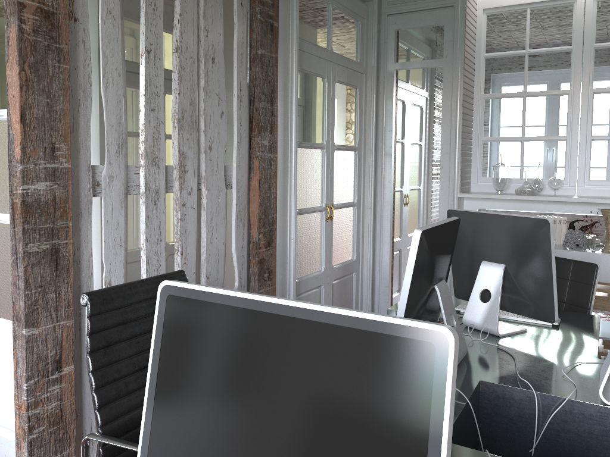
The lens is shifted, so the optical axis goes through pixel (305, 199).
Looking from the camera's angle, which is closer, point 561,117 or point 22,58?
point 22,58

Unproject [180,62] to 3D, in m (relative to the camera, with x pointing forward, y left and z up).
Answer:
(2.28, 0.54, 0.59)

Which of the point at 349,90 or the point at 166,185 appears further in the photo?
the point at 349,90

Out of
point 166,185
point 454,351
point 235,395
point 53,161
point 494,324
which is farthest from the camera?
point 166,185

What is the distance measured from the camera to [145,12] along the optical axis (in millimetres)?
2099

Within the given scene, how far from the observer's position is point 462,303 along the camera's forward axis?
2583 millimetres

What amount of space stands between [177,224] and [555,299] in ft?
5.16

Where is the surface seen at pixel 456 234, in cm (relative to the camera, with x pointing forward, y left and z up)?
(192, -55, -13)

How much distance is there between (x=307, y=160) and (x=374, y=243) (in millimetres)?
1179

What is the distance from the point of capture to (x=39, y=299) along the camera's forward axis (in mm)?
1713

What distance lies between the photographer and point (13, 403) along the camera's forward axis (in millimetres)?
2230

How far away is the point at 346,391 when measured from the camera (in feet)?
2.24

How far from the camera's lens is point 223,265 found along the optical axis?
2597 mm

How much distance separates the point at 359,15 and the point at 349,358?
11.5ft

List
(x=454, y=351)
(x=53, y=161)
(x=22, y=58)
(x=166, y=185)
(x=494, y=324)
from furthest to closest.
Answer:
1. (x=166, y=185)
2. (x=494, y=324)
3. (x=53, y=161)
4. (x=22, y=58)
5. (x=454, y=351)

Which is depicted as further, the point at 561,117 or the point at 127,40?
the point at 127,40

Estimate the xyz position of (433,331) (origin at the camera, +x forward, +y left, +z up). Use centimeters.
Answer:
(64, -16, -16)

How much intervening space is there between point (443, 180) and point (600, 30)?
1467 mm

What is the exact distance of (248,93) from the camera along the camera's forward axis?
273 centimetres

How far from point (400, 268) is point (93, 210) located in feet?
8.84

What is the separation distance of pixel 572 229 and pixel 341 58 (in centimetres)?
198

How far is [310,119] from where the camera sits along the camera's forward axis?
332 cm

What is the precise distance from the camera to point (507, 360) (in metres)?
1.83
